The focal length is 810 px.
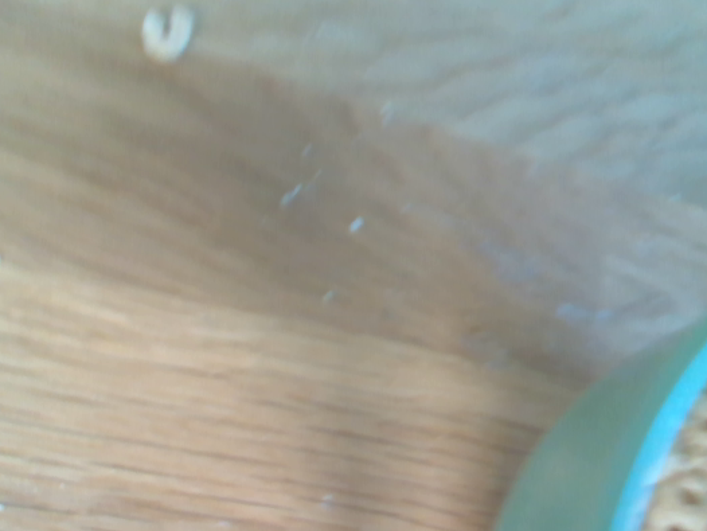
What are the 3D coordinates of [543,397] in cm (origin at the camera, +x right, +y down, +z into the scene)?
(4.1, 2.9, 17.5)

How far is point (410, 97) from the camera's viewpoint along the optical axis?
17.7 cm

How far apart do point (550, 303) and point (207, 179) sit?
7.9cm

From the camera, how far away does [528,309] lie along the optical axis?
17.8 centimetres

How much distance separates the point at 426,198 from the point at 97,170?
0.217ft

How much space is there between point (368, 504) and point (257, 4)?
0.10 meters

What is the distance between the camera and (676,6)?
20.8cm

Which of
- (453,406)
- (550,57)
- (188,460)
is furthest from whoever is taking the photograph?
(550,57)

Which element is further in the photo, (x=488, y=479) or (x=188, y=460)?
(x=488, y=479)

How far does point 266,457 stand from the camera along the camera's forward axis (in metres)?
0.15

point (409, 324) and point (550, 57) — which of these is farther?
point (550, 57)

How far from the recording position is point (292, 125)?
0.17 metres

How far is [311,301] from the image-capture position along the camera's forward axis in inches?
6.33

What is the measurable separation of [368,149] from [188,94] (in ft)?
0.12

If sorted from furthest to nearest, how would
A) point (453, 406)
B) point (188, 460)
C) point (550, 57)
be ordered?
point (550, 57)
point (453, 406)
point (188, 460)

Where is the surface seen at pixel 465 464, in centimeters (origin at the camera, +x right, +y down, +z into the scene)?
(2.3, 4.1, 16.6)

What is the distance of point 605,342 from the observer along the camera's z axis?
0.18 metres

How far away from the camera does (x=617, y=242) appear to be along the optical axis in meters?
0.19

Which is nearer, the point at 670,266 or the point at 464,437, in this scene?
the point at 464,437

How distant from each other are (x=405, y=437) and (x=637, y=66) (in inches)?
4.30

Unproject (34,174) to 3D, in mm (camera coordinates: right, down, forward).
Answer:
(-56, -16, 148)

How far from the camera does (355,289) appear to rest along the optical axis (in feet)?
0.54
